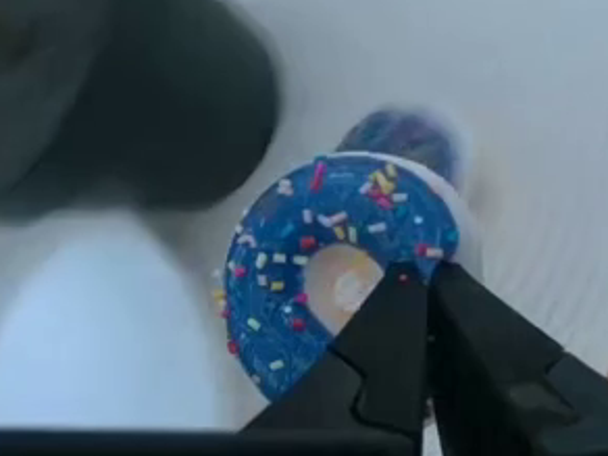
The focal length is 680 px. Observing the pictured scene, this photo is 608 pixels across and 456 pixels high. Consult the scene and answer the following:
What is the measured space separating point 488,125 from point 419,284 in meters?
0.129

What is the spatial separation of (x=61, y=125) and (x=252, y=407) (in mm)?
115

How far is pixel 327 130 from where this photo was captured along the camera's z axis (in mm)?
248

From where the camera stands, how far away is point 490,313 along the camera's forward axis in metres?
0.085

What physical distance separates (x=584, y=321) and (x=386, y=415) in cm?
14.3

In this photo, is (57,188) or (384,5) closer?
(57,188)

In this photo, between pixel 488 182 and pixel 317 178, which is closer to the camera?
pixel 317 178

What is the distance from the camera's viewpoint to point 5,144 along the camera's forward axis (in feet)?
0.686

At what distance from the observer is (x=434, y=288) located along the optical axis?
97 millimetres

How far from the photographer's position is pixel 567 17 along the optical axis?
203mm

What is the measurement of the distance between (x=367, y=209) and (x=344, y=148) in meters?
0.112

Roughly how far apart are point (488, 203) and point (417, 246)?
109 millimetres

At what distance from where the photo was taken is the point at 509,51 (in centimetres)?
21.3

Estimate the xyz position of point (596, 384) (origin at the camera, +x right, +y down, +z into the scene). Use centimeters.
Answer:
(3.0, 1.6, 6.7)

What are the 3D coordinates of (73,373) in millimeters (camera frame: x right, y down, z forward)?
(-97, 61, 297)

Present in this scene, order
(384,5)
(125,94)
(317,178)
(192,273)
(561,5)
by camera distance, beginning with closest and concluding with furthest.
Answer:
1. (317,178)
2. (125,94)
3. (561,5)
4. (384,5)
5. (192,273)

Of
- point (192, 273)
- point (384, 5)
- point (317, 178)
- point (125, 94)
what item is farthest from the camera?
point (192, 273)

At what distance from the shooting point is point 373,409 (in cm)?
6.4

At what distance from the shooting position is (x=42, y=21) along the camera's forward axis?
0.212 meters

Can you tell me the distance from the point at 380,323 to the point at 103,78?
12.2 cm

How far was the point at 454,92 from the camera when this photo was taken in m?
0.221

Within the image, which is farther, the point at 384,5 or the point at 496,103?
the point at 384,5

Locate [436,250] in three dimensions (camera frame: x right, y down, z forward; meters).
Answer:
(0.022, 0.004, 0.108)
